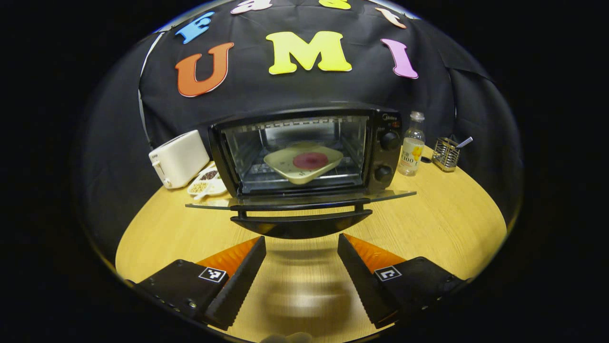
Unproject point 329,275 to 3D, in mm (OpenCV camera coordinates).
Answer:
(37, 161, 169)

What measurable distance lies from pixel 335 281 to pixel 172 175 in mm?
527

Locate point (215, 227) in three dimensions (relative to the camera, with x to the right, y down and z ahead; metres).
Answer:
(-0.183, 0.124, 0.261)

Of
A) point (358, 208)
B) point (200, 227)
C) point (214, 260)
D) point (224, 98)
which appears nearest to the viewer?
point (214, 260)

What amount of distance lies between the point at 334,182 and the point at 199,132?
641mm

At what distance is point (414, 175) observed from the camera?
0.353m

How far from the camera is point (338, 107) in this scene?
0.707ft

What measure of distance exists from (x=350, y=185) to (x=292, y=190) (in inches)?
4.61

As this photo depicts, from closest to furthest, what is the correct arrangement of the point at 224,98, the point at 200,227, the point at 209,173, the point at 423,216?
1. the point at 423,216
2. the point at 200,227
3. the point at 209,173
4. the point at 224,98

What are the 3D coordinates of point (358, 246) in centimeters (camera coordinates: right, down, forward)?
(5.0, 7.3, 11.8)

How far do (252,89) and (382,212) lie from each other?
2.175ft

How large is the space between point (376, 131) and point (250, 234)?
302 millimetres

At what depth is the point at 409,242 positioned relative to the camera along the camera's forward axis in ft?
0.621

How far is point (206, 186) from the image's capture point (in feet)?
1.241

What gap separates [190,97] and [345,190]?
777 mm

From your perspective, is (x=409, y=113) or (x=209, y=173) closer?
(x=209, y=173)

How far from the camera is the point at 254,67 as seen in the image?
18.61 inches

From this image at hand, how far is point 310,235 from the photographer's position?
0.444 feet

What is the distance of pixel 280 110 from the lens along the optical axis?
22.1 cm

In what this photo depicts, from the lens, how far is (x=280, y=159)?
35.3 centimetres

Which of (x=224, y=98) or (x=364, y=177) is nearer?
(x=364, y=177)

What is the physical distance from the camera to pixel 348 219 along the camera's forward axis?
131mm
